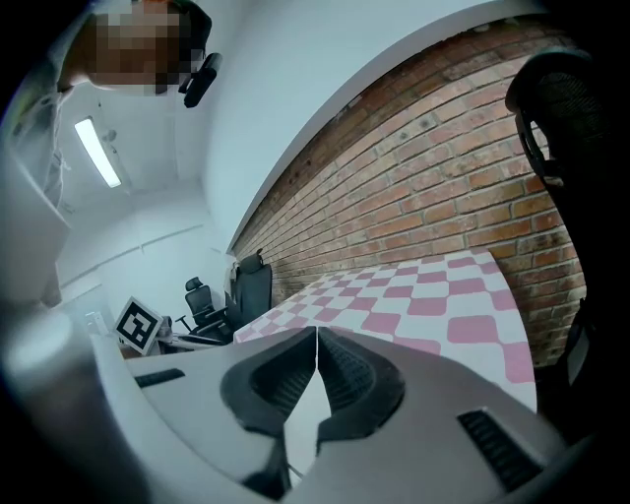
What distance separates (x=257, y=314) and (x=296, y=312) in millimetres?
725

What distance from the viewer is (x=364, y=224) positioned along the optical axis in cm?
63.6

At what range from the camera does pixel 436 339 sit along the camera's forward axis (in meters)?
0.185

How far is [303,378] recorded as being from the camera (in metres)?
0.077

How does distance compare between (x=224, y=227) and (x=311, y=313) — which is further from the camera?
(x=224, y=227)

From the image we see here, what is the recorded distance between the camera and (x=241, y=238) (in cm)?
197.3

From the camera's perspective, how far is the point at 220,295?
8.011 feet

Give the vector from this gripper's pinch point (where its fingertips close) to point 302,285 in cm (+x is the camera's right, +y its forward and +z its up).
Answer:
(-10.3, 108.8, -22.0)

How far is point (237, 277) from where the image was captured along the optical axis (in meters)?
1.670

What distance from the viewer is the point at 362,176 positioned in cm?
56.1

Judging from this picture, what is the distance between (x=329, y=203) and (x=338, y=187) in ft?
0.315

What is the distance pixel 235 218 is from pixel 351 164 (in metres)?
1.321

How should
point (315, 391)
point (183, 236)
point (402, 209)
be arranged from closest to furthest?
1. point (315, 391)
2. point (402, 209)
3. point (183, 236)

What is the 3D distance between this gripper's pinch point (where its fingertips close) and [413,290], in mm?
367

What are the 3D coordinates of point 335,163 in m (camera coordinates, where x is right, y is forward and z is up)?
(0.088, 0.623, 0.410)

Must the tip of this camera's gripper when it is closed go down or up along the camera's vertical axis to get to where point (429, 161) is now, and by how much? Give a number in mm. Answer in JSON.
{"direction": "up", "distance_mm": 351}

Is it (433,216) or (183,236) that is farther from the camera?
(183,236)

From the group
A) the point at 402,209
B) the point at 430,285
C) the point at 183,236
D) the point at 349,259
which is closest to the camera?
the point at 430,285

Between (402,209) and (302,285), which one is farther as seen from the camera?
(302,285)

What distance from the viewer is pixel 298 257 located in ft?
3.582

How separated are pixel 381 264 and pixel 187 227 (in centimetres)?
322.8

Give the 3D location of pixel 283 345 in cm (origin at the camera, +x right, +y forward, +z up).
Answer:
(-1.8, 7.4, -5.1)

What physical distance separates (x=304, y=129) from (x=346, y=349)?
73.4 cm

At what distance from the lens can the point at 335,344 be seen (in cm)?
7.8

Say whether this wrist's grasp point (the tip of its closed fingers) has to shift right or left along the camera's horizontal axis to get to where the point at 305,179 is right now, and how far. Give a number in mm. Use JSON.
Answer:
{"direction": "left", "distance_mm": 52}

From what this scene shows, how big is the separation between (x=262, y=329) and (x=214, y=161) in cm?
204.3

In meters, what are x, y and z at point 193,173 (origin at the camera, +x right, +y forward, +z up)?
(-2.435, 2.244, 1.568)
